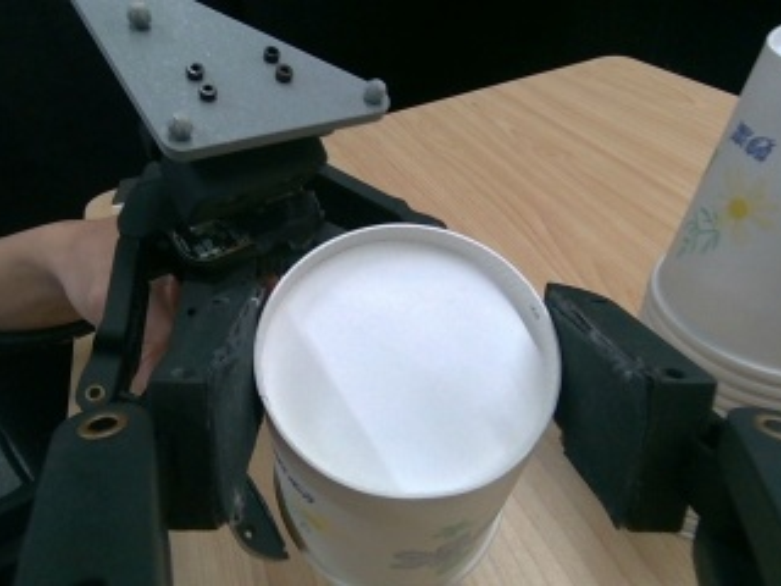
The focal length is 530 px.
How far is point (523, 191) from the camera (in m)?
0.42
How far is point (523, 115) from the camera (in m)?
0.51
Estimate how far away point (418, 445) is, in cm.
7.9
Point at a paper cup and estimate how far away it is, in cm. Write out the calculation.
Pixel: (408, 362)
Endpoints: (267, 405), (552, 405)
Span in pixels = 552 - 267 = 285 px
True span ≈ 4.4 cm
Depth = focal length · true span / span in pixels = 530 · 4.4 / 285 = 8.2 cm
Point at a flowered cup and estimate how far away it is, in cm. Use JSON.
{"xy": [760, 289], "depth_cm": 14.4}
